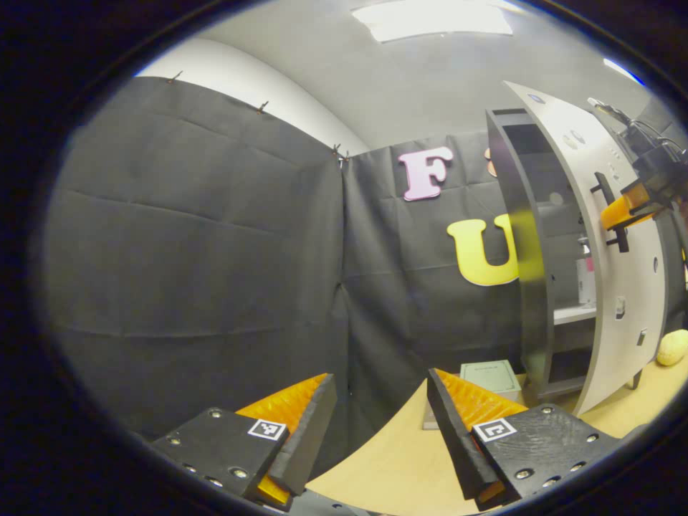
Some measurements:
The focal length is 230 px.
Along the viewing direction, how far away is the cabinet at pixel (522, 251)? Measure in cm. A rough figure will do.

52 cm

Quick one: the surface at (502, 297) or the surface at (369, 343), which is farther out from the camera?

The surface at (369, 343)

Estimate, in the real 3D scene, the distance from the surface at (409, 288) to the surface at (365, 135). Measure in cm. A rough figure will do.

274 cm

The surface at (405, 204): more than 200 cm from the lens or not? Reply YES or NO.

NO

